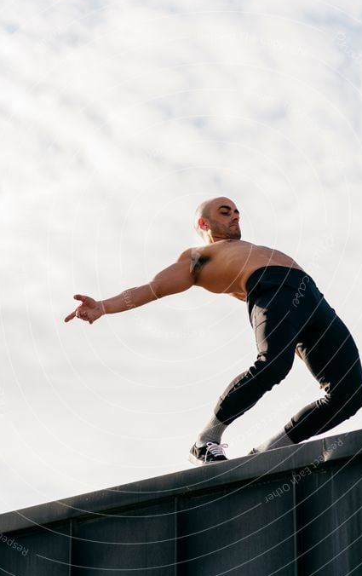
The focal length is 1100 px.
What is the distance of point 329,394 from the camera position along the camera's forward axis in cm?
1166

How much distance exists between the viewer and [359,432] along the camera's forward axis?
936cm

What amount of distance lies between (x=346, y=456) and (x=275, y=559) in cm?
115

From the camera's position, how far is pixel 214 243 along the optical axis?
1255 cm

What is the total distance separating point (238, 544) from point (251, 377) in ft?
6.03

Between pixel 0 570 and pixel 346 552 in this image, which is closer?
pixel 346 552

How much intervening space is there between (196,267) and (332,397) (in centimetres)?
211

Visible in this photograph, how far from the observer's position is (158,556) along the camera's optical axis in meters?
10.5

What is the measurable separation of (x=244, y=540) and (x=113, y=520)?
170cm

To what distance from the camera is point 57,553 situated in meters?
11.4

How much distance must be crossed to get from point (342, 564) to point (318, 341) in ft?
10.1

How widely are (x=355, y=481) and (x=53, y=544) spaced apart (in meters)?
3.67

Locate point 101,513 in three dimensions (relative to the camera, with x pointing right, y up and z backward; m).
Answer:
(-0.81, -2.29, -11.20)

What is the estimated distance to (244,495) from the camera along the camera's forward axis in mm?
10155

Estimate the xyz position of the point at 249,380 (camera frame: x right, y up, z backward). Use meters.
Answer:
(0.70, -0.94, -11.19)

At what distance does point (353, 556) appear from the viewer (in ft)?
30.3

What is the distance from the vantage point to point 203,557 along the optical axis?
33.6 ft

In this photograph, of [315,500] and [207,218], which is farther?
[207,218]

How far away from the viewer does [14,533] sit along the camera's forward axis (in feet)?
39.5

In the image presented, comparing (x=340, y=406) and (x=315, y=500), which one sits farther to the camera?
(x=340, y=406)

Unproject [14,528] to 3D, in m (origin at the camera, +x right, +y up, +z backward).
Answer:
(-1.81, -2.61, -11.96)
